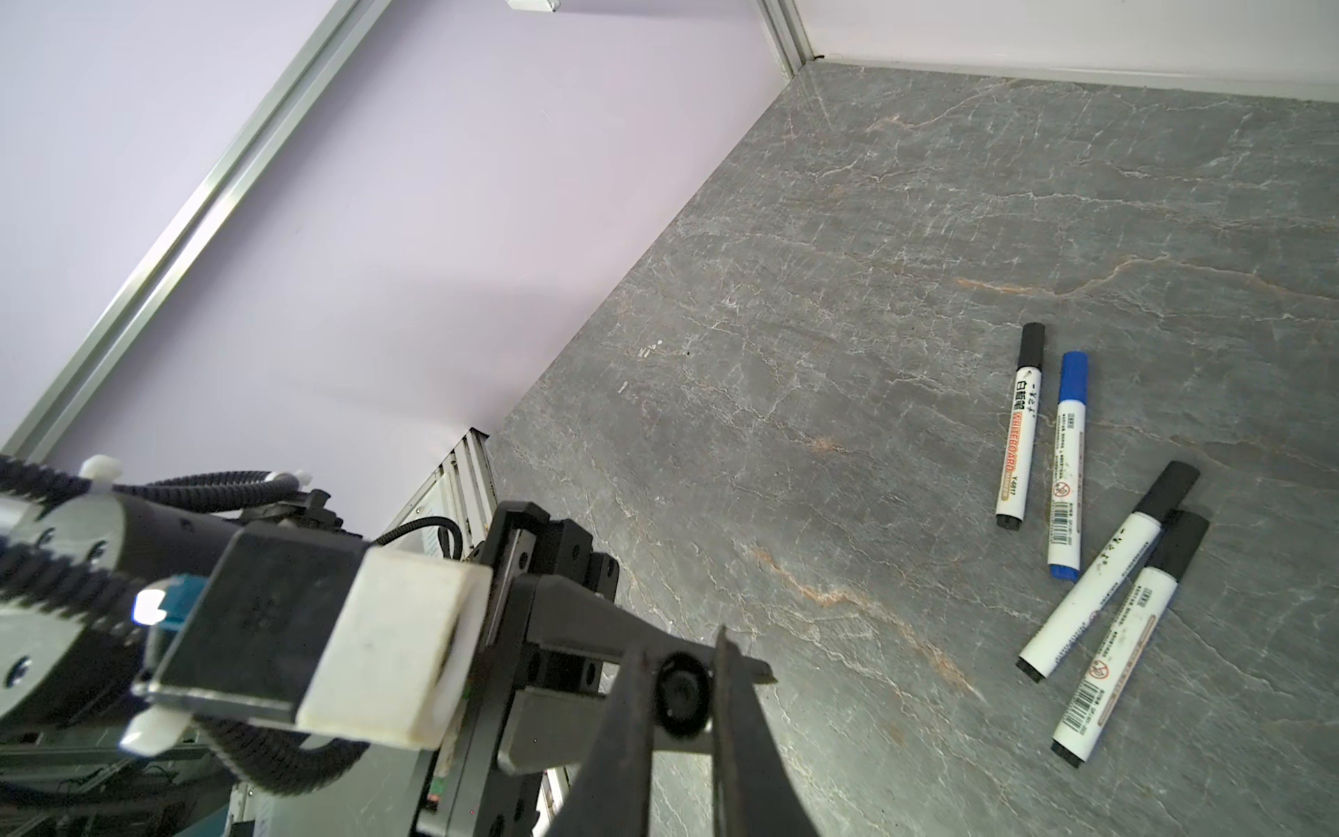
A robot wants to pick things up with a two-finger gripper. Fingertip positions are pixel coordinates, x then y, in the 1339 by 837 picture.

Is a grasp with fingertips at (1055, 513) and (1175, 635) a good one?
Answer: No

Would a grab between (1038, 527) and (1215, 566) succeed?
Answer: Yes

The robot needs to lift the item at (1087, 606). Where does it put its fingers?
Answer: [[1031, 545], [1203, 596]]

